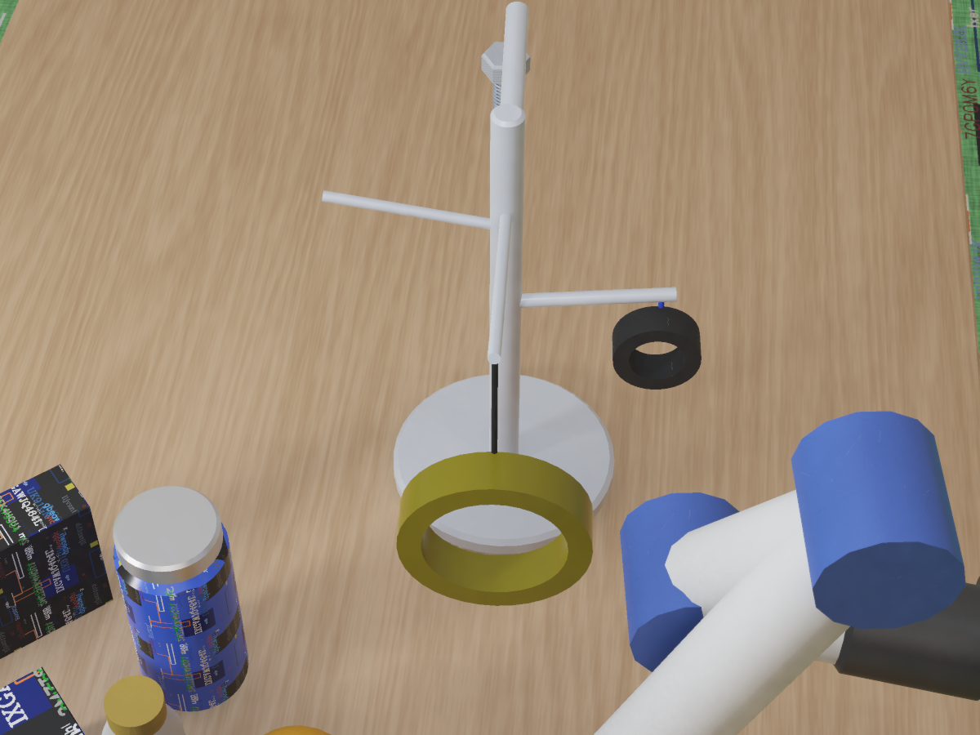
- estimated depth of point (769, 533) (inches): 30.4
- measured depth of point (132, 113) (inches): 56.1
- point (132, 113) distance from the jar at (181, 596) (inches): 21.0
- estimated depth of the jar at (181, 596) (inches): 39.4
